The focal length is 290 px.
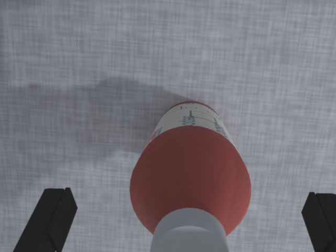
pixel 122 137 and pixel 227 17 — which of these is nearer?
pixel 227 17

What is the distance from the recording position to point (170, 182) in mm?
133

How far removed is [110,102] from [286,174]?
0.644 ft

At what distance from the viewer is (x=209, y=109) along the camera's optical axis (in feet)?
0.865

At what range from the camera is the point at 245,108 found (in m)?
0.285

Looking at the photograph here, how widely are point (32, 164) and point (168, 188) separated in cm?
23.3

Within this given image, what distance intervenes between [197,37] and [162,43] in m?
0.034

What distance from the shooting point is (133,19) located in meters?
0.276

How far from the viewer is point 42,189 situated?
1.052 ft

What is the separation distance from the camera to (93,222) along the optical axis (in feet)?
1.064

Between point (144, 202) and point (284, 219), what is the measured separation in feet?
0.733

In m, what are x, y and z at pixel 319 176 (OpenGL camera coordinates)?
(0.158, -0.053, -0.293)

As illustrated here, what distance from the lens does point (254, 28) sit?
0.880 ft

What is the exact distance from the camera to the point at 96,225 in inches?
12.80

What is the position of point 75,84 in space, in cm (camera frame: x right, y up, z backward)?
(-9.2, 4.1, -29.3)

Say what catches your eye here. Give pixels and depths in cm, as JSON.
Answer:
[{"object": "bottle", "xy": [190, 182], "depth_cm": 13.0}]

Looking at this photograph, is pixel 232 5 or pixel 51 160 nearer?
pixel 232 5
